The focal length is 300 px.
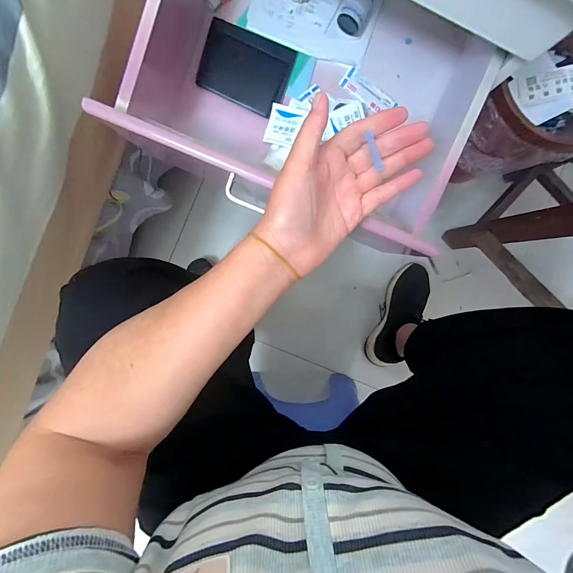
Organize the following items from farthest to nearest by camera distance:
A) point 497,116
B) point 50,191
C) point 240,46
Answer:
point 497,116 > point 240,46 > point 50,191

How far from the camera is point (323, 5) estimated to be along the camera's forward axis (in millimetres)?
377

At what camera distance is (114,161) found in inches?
15.91

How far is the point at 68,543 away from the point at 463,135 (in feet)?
1.484

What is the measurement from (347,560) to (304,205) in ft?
0.749

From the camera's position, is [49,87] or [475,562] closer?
[475,562]

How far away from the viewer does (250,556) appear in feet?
0.589

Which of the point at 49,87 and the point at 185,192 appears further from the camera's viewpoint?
the point at 185,192

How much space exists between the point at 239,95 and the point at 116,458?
420 mm

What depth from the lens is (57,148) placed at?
1.032 ft

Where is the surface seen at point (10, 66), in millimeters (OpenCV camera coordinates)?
(-229, -183, 251)

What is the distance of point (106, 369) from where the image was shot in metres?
0.219

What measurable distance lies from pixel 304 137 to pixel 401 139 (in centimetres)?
8.8

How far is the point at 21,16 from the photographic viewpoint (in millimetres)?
244

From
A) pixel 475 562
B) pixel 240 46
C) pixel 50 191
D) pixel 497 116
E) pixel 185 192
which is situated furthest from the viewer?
pixel 185 192

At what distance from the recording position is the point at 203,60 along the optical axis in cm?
38.7

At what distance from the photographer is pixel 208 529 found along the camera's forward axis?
0.645ft

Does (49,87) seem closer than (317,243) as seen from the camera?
No

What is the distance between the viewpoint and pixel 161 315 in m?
0.229

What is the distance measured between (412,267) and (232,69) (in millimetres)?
534

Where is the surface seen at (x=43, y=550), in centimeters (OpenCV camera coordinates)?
(-12.8, 13.9, 15.9)

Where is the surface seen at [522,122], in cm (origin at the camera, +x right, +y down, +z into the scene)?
(35.1, -24.5, 44.9)

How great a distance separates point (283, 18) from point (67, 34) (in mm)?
247
